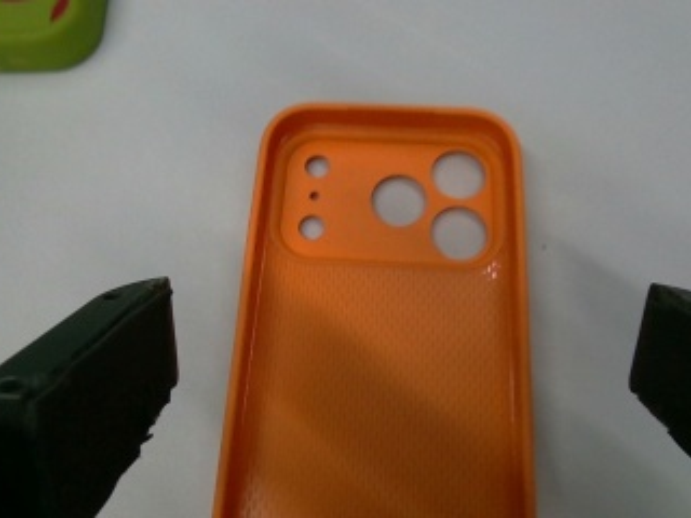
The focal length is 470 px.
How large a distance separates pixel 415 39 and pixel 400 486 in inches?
5.49

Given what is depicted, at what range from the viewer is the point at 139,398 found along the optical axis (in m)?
0.076

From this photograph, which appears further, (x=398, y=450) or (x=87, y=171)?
(x=87, y=171)

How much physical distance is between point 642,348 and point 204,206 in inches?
4.71

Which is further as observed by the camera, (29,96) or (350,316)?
(29,96)

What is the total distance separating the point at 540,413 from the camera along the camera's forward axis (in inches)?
4.73

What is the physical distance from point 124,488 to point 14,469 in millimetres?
76

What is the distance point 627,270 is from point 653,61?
75 millimetres

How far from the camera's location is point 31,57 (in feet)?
0.519

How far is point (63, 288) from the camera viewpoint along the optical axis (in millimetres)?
139

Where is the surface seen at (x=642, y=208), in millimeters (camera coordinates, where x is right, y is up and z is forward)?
(88, 15, 136)

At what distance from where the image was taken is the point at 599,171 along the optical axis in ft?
0.461

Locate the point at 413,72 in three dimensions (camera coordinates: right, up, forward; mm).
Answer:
(23, 62, 156)

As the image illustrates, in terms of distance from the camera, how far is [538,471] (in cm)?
11.6

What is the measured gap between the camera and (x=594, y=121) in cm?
14.6

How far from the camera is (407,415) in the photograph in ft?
0.399

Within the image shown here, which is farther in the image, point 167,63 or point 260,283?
point 167,63

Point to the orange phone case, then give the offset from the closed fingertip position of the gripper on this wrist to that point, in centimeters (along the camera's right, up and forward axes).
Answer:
[385, 324], offset (0.0, -1.0, 1.7)
